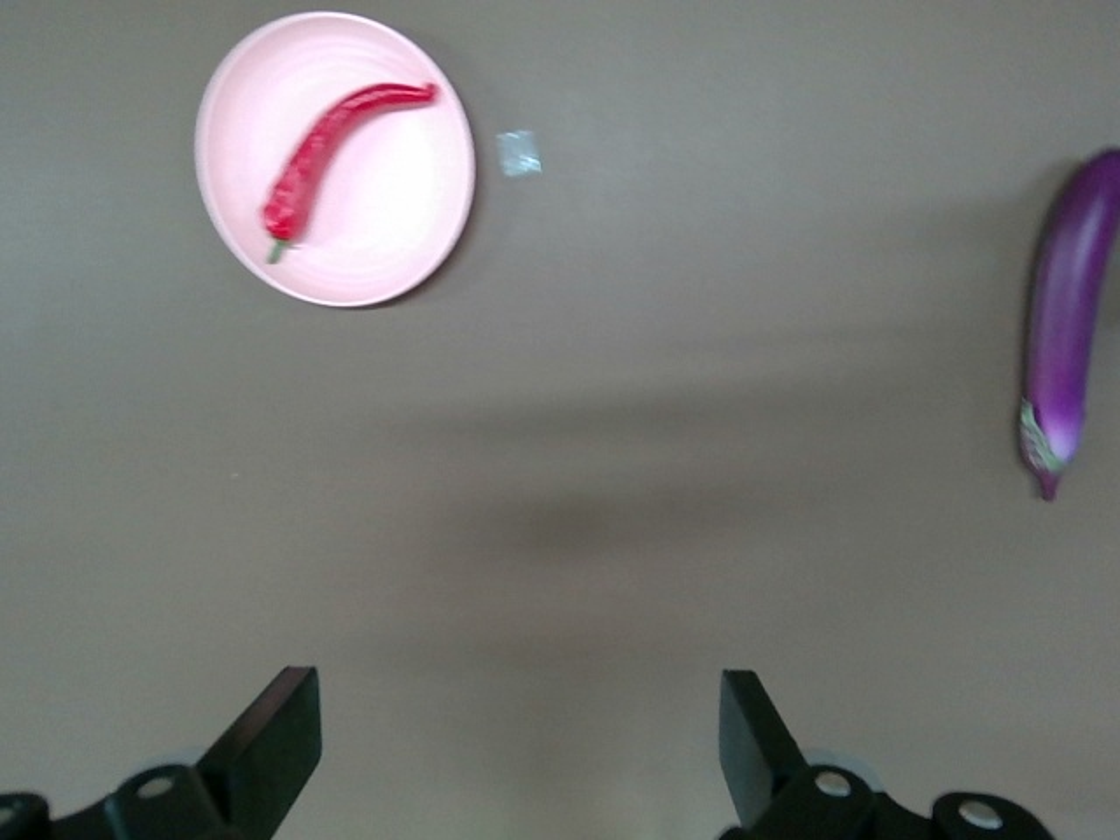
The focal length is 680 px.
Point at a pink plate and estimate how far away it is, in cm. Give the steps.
Position in the image: (394, 196)
Edges: (196, 159), (473, 159)
Span in pixels = 473 − 196 = 277 px
Physical span ≈ 20.1 cm
Depth = focal length × physical span / span in pixels = 680 × 20.1 / 277 = 49.3 cm
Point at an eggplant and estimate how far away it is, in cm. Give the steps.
Position in the image: (1078, 231)
Edges: (1036, 478), (1092, 157)
Span in pixels = √((1092 − 1036)² + (478 − 157)²) = 326 px
Physical span ≈ 22.4 cm
Depth = focal length × physical span / span in pixels = 680 × 22.4 / 326 = 46.7 cm
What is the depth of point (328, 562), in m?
0.577
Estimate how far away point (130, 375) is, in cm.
55.1
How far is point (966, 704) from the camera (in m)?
0.568
